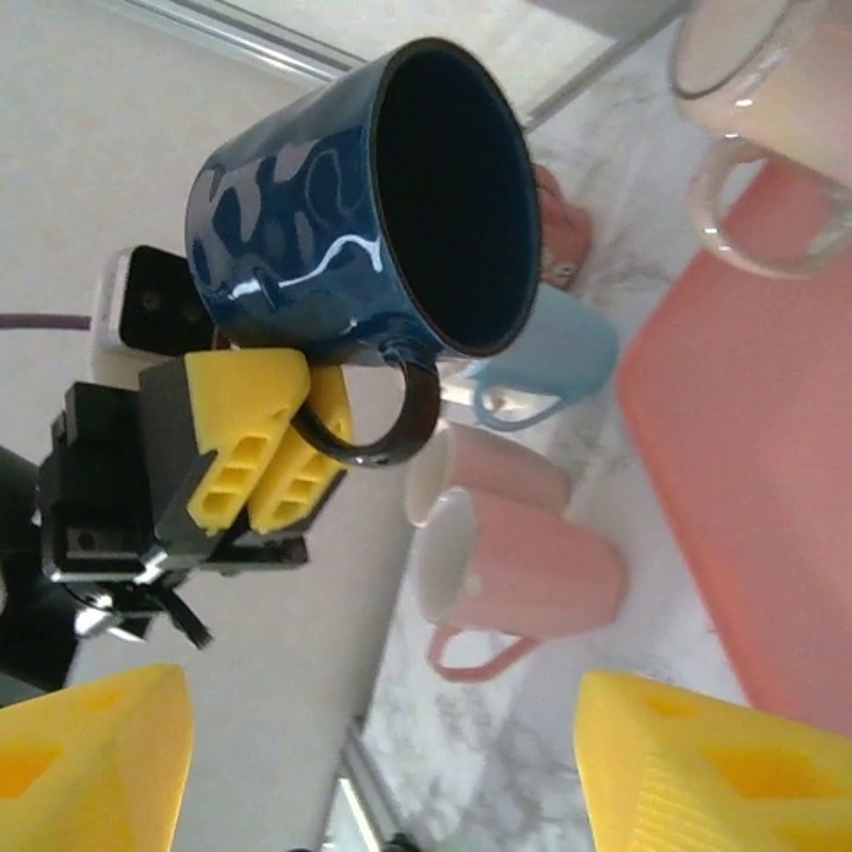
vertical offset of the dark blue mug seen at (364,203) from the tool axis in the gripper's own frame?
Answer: up 5.1 centimetres
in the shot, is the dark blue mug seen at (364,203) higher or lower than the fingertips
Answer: higher
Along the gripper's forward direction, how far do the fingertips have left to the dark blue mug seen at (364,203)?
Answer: about 10.8 centimetres
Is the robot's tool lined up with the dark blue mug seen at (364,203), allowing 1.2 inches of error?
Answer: no
